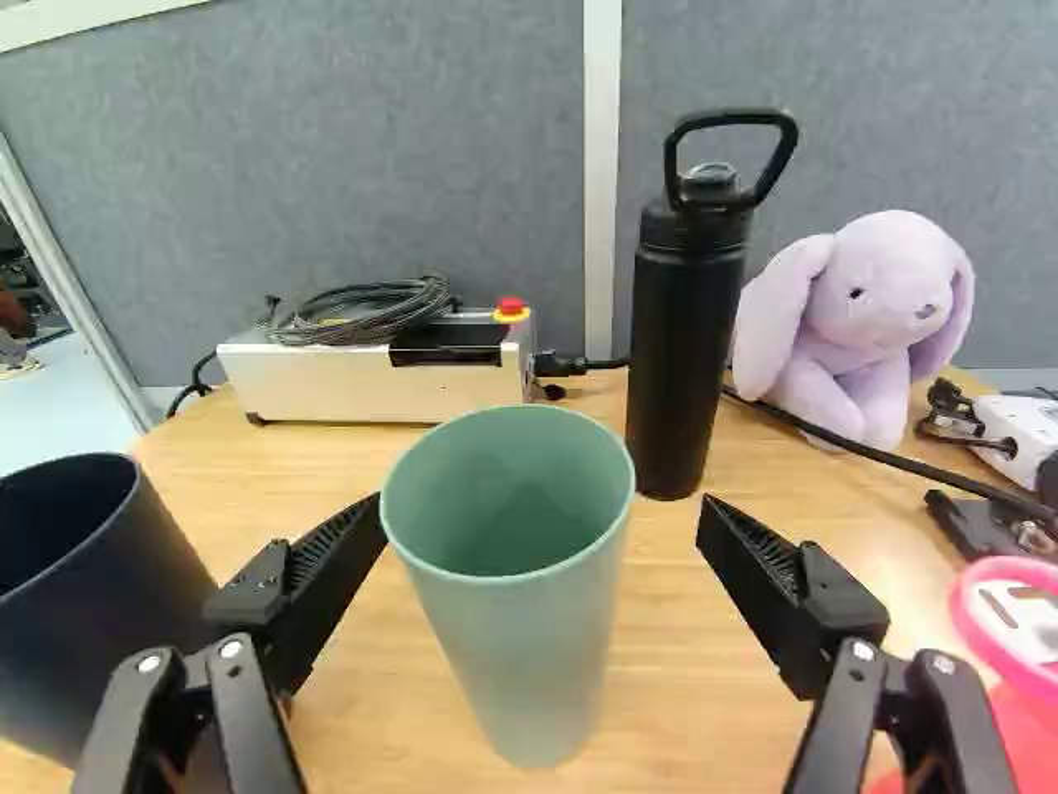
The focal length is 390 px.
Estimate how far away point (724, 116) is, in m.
0.180
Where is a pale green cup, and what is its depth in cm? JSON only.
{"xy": [526, 645], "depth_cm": 11.9}
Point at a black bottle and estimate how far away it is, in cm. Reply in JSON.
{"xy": [683, 330], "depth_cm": 25.4}
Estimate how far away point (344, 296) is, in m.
0.501
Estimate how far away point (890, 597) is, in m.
0.255
